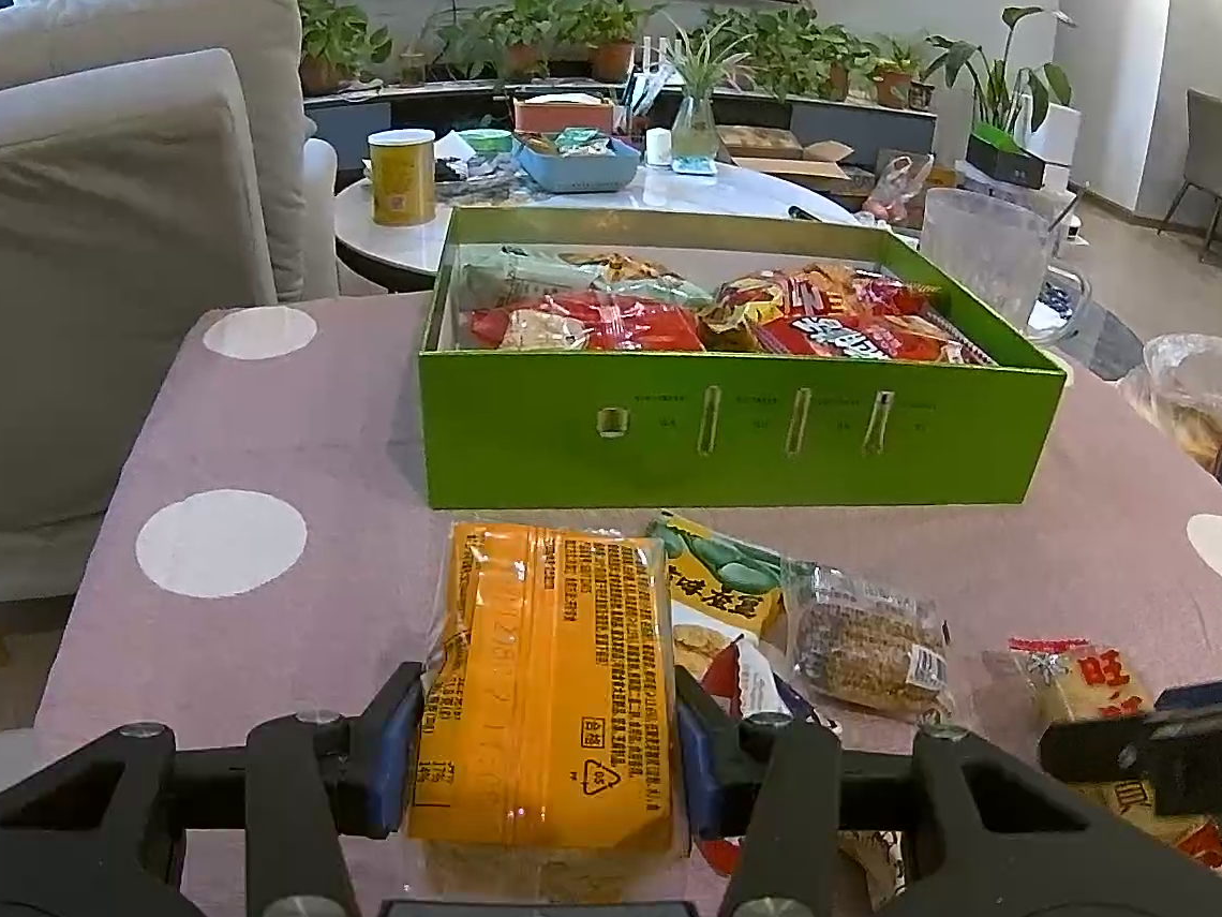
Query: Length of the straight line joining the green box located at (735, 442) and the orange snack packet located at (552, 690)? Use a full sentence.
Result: A string stretched from the green box located at (735, 442) to the orange snack packet located at (552, 690) would measure 21.0 cm.
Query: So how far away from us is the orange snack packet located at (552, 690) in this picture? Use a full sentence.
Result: Looking through the camera, the orange snack packet located at (552, 690) is about 13.1 cm away.
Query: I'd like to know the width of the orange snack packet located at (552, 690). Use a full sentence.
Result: To fit around the orange snack packet located at (552, 690), the fingers should spread 4.1 cm.
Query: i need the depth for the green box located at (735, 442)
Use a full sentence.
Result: From where the picture was taken, the green box located at (735, 442) is about 31.9 cm away.
